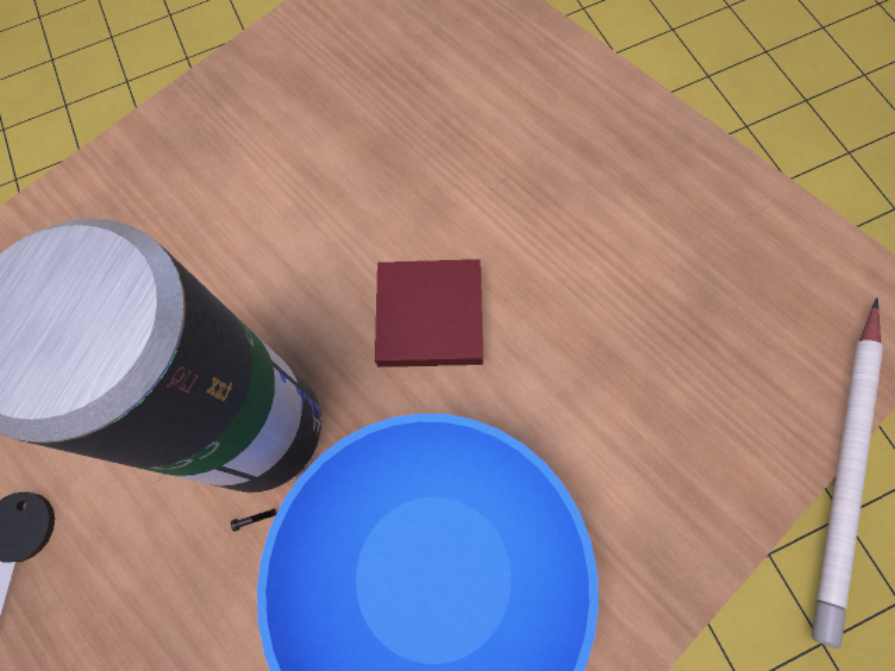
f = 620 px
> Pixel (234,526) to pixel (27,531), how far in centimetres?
about 8 cm
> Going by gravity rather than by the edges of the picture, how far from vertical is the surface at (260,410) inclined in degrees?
about 0°
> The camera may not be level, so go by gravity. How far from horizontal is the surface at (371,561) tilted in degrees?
about 1°
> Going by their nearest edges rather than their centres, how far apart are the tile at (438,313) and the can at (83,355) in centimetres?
about 3 cm
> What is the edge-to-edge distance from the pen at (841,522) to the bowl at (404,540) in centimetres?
about 9 cm
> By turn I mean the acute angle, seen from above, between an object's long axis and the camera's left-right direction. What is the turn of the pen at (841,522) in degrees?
about 71°
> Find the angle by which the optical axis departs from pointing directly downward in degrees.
about 19°
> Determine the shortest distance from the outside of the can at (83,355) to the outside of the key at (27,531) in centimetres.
about 6 cm
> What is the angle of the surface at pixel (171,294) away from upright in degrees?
about 45°
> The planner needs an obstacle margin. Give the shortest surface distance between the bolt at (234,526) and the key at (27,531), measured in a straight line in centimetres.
about 7 cm
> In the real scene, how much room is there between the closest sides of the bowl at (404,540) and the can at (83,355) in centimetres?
about 1 cm
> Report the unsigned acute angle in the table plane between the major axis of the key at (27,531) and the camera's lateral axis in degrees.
about 78°
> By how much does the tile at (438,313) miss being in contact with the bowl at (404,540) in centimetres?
about 4 cm
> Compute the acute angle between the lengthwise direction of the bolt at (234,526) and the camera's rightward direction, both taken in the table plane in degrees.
about 18°
